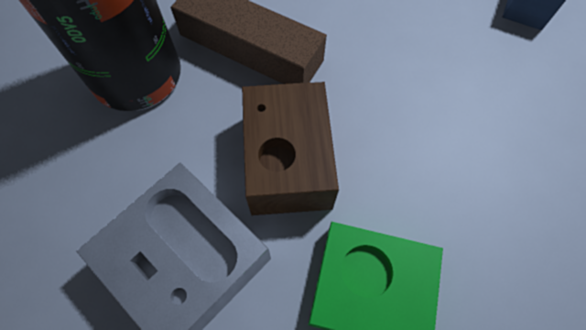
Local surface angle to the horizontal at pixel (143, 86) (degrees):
90
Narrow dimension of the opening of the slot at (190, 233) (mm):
25
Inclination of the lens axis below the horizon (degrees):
66
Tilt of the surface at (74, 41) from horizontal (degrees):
90
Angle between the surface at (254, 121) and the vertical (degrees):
90
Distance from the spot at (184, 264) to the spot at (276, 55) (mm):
146
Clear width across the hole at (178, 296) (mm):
8
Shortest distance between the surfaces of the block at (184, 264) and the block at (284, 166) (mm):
11
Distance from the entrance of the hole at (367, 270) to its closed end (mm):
5
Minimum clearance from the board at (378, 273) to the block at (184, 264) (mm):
30
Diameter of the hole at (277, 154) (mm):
22
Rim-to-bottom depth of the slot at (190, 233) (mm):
11
